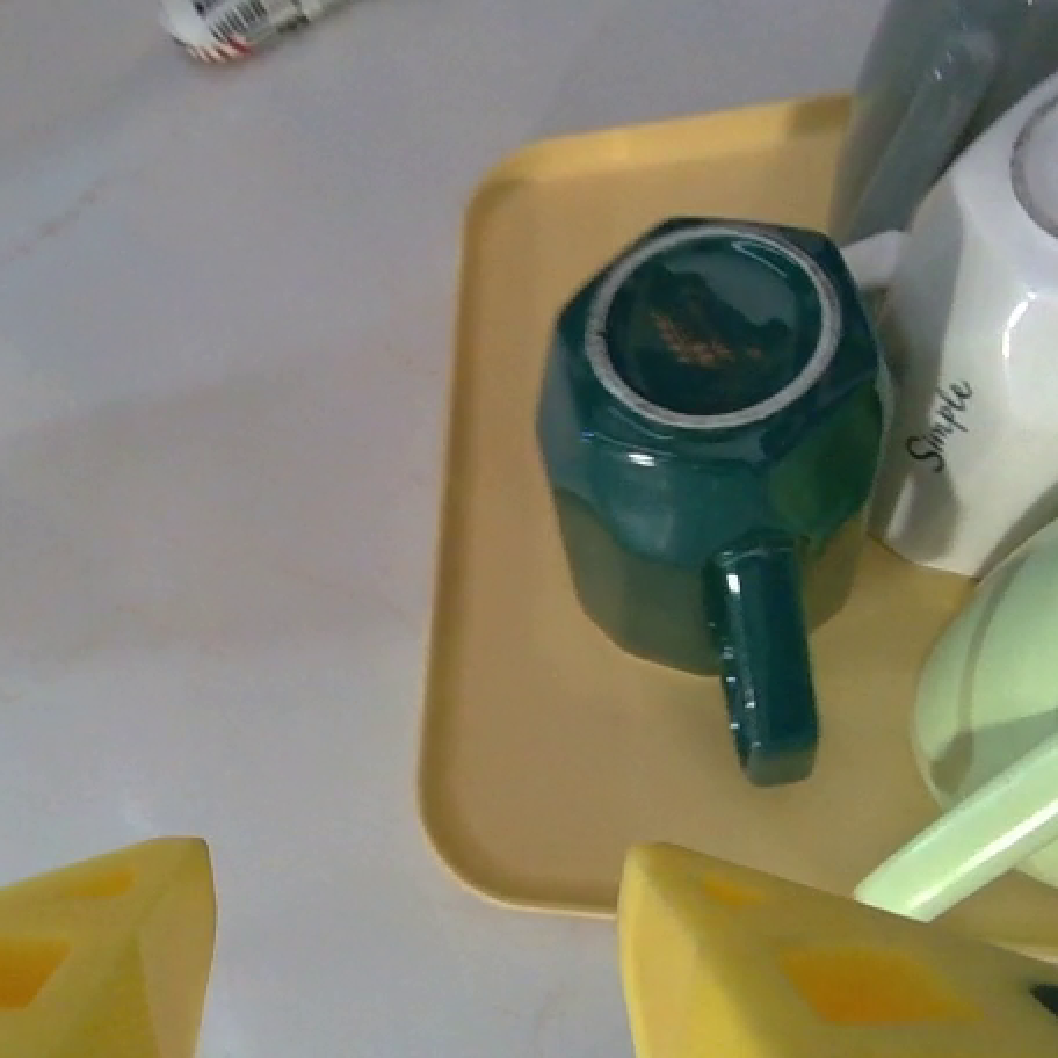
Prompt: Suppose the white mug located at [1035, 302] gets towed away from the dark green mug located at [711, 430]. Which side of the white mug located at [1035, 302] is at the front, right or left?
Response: right

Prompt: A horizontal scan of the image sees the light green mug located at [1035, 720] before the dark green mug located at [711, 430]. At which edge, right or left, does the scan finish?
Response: left

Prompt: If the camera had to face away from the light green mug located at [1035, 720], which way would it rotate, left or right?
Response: left

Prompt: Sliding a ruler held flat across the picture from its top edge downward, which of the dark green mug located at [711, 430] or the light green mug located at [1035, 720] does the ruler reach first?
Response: the dark green mug

